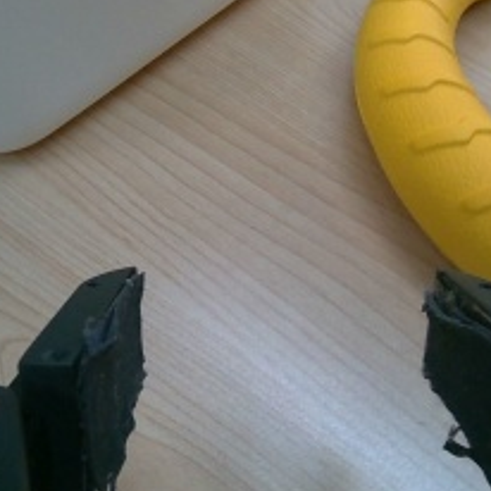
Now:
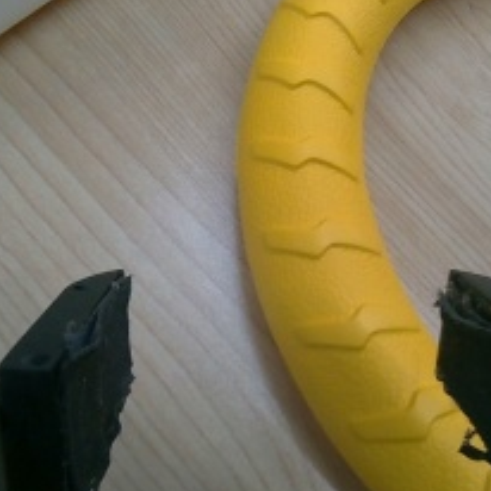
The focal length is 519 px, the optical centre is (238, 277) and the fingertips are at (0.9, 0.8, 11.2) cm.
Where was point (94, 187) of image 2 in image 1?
[235, 165]
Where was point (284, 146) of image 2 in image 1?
[411, 78]
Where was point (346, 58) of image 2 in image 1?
[438, 23]
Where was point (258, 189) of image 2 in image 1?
[395, 114]
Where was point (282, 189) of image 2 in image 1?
[418, 106]
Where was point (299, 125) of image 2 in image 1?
[418, 63]
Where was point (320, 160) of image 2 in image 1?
[445, 81]
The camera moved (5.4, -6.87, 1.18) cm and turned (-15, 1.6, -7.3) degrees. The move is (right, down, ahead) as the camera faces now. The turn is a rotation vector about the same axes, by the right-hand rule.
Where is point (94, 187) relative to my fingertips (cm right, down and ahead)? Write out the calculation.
In image 1: (235, 165)
Lens distortion: small
Corrected for the turn = (235, 165) rotated by (15, -1.6, 7.3) degrees = (244, 11)
Parallax in y = 11 - 187 = -176 px
Pixels from centre = 11 - 277 = -266 px
Depth = (focal length * move down - pixels from centre * move ahead) / parallax = (519 * (-6.87) - (-266) * 1.18) / (-176) = (-3565.53 - (-313.88)) / (-176) = -3251.65 / (-176) = 18.5 cm
Right of the camera = (x - centre x) * depth / focal length = (94 - 238) * 18.5 / 519 = -5.1 cm
Down from the camera = (y - centre y) * depth / focal length = (187 - 277) * 18.5 / 519 = -3.2 cm
From the fingertips = (right, down, depth) - fingertips = (-5.1, -3.2, 18.5) - (0.9, 0.8, 11.2) = (-6.0, -4.0, 7.3) cm
Would closing now pinch that exact spot? no
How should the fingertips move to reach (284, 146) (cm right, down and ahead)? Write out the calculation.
In image 1: (411, 78)
Lens distortion: small
Corrected for the turn = (411, 78) rotated by (15, -1.6, 7.3) degrees = (455, -68)
Parallax in y = -68 - 146 = -214 px
Pixels from centre = -68 - 277 = -345 px
Depth = (focal length * move down - pixels from centre * move ahead) / parallax = (519 * (-6.87) - (-345) * 1.18) / (-214) = (-3565.53 - (-407.1)) / (-214) = -3158.43 / (-214) = 14.8 cm
Right of the camera = (x - centre x) * depth / focal length = (284 - 238) * 14.8 / 519 = 1.3 cm
Down from the camera = (y - centre y) * depth / focal length = (146 - 277) * 14.8 / 519 = -3.7 cm
From the fingertips = (right, down, depth) - fingertips = (1.3, -3.7, 14.8) - (0.9, 0.8, 11.2) = (0.4, -4.5, 3.6) cm
Would closing now pinch that exact spot? no
